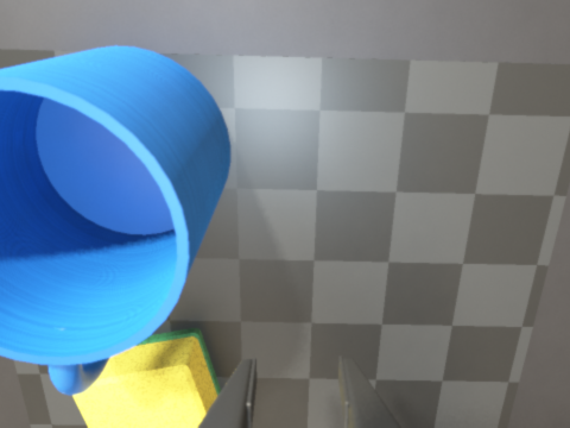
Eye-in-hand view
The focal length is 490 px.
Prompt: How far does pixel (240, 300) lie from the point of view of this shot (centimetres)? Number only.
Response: 24.0

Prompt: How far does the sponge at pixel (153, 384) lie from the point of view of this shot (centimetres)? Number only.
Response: 22.3

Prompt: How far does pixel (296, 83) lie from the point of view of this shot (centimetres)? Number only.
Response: 19.8

